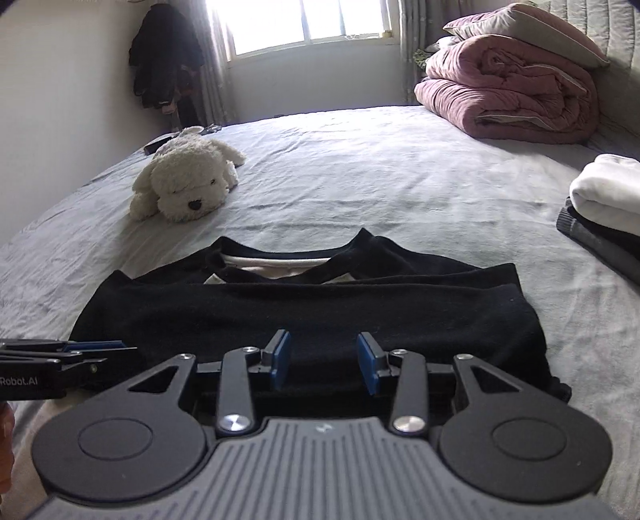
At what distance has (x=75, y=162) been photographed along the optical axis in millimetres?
1366

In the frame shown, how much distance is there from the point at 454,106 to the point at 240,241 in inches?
28.65

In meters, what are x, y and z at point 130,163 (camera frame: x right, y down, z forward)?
(-0.867, -0.460, 1.086)

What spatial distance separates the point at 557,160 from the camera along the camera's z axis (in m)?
0.476

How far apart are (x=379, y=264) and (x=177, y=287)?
0.186 metres

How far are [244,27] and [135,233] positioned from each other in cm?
252.9

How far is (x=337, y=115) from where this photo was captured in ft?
3.575

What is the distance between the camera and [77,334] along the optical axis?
199 mm

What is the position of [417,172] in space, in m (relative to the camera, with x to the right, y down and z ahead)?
(0.156, -0.154, 0.458)

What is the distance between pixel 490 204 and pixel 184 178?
43.0 centimetres

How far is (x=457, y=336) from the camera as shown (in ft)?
0.544

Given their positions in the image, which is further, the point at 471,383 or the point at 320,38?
the point at 320,38

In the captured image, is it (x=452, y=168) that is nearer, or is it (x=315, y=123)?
(x=452, y=168)

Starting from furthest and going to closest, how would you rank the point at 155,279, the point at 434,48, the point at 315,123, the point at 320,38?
the point at 320,38 > the point at 434,48 > the point at 315,123 > the point at 155,279

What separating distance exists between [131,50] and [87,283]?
251.5 cm

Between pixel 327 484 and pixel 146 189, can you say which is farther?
pixel 146 189

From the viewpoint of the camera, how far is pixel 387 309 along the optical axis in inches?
8.06

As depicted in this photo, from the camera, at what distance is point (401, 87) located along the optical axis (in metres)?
1.944

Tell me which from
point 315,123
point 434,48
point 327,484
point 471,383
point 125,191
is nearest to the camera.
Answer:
point 327,484

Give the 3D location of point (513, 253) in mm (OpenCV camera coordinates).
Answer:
(194, -12, 257)

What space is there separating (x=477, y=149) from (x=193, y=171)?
1.838 ft

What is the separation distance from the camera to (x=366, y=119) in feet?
3.145

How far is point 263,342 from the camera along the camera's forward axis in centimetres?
19.5
